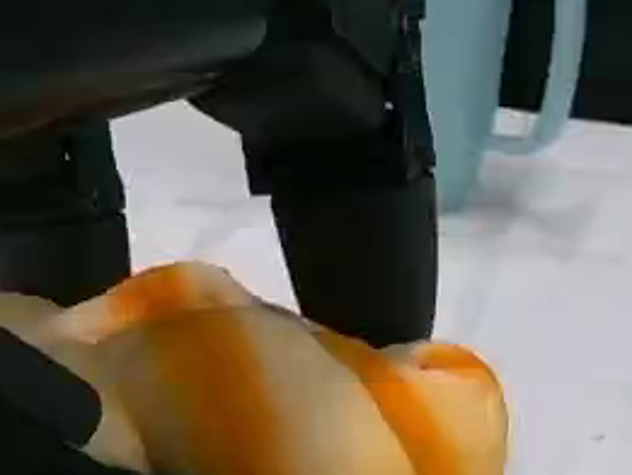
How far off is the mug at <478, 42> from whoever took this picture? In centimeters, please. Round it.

About 33 centimeters from the camera.

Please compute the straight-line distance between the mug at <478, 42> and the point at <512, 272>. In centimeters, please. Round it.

Approximately 8 centimeters.

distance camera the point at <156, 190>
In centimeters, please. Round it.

Roughly 39 centimeters from the viewpoint.

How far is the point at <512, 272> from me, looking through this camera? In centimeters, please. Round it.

Its depth is about 32 centimeters.

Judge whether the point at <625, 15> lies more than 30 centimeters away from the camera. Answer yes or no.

yes

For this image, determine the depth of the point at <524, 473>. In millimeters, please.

It's 213 millimeters away.

